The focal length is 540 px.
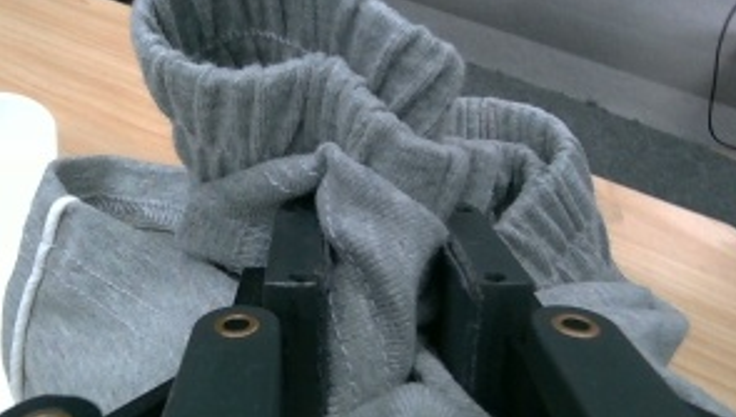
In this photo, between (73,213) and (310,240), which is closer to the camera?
(310,240)

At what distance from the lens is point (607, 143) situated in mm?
1340

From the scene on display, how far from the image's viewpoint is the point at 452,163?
107 mm

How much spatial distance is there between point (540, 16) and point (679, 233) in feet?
4.705

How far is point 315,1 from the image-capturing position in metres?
0.132

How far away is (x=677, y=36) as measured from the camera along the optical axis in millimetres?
1674

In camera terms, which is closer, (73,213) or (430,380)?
(430,380)

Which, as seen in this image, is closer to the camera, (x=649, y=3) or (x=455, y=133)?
(x=455, y=133)

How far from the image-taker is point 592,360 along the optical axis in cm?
6.8

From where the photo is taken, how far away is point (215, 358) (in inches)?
2.55

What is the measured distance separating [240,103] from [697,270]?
0.369m

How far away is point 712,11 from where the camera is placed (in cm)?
178.4

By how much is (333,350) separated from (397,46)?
2.70 inches

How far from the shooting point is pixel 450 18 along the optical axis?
160.5 centimetres

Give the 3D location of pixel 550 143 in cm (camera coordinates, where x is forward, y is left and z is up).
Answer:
(14.4, -4.7, 1.7)

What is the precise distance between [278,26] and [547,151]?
0.077 meters

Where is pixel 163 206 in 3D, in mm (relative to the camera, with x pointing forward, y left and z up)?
(132, 51, 1)

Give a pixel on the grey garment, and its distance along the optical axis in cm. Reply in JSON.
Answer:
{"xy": [348, 178], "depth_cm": 9.3}
